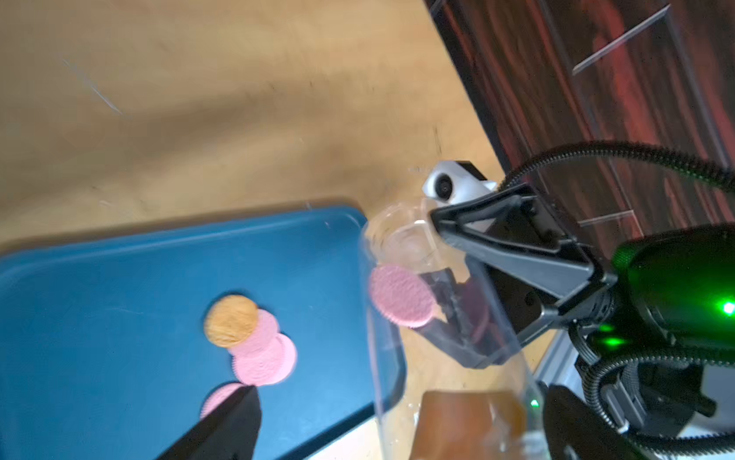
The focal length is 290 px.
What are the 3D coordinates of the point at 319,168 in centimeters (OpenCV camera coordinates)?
(-5.4, -6.8, 35.8)

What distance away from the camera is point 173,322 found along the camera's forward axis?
26.6 cm

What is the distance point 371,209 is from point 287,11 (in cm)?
25.1

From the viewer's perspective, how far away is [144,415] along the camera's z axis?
0.25 m

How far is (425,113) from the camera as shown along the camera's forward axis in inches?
18.09

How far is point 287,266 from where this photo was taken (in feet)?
1.04

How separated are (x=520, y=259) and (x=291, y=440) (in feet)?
0.88

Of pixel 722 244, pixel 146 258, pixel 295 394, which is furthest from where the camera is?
pixel 295 394

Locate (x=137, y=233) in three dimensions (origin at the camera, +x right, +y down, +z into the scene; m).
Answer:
(-0.192, 0.003, 0.270)

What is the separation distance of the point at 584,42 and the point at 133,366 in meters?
0.61

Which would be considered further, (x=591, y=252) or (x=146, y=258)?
(x=146, y=258)

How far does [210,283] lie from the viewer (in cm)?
28.4

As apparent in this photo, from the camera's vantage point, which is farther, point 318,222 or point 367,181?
point 367,181

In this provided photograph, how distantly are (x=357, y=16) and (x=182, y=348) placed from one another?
44.0 cm

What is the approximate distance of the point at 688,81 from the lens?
0.33 meters

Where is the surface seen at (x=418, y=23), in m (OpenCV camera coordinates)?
(0.087, -0.321, 0.490)

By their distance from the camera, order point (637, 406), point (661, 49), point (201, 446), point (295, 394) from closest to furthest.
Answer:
point (201, 446)
point (637, 406)
point (295, 394)
point (661, 49)

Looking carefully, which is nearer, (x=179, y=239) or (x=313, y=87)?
(x=179, y=239)

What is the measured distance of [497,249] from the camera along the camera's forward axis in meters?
0.14

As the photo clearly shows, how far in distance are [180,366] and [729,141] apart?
0.64m

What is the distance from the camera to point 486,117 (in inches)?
20.80

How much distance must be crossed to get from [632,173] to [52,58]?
0.67 meters

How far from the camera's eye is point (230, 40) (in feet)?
1.11
